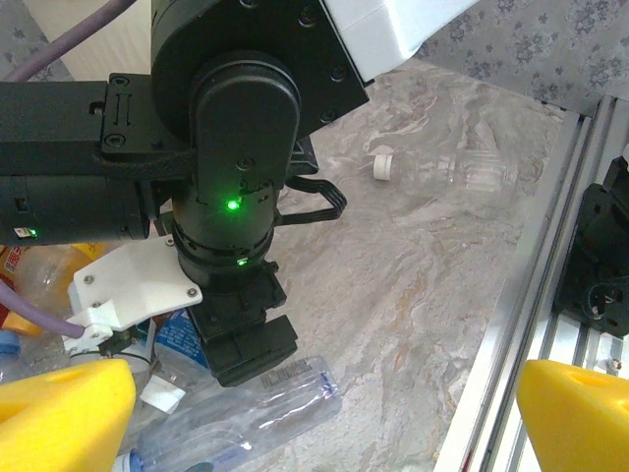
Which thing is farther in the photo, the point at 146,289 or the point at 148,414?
the point at 148,414

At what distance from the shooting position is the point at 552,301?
406mm

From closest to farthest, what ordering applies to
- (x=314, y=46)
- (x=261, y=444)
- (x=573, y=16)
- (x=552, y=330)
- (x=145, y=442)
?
(x=314, y=46) < (x=145, y=442) < (x=261, y=444) < (x=552, y=330) < (x=573, y=16)

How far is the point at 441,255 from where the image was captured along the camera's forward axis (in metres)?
0.434

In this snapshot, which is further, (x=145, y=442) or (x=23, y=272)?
(x=23, y=272)

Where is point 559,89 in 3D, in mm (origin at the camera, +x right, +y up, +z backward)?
(399, 243, -633)

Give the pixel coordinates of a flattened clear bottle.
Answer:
[246,413]

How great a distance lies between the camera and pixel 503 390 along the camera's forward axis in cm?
35.5

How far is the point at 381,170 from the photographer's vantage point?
46.9 centimetres

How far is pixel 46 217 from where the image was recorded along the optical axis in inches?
6.31

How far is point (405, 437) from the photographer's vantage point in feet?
1.086

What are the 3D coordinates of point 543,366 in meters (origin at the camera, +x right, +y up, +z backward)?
(0.050, -0.029, -0.084)

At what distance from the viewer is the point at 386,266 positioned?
424mm

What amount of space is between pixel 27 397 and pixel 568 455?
0.105m

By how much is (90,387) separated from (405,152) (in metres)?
0.495

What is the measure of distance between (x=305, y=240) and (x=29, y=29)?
1.637ft

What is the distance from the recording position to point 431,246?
440 mm

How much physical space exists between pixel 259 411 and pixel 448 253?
0.850ft
